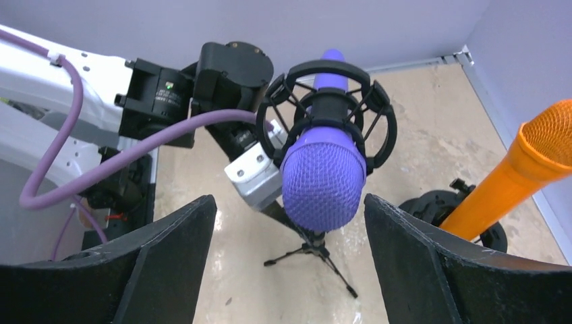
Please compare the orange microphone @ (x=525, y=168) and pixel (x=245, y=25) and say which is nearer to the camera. the orange microphone @ (x=525, y=168)
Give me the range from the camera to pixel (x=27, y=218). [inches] 22.5 in
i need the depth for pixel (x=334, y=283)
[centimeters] 48.6 cm
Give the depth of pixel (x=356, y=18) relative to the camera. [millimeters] 611 mm
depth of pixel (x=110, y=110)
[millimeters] 275 mm
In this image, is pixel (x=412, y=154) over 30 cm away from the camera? yes
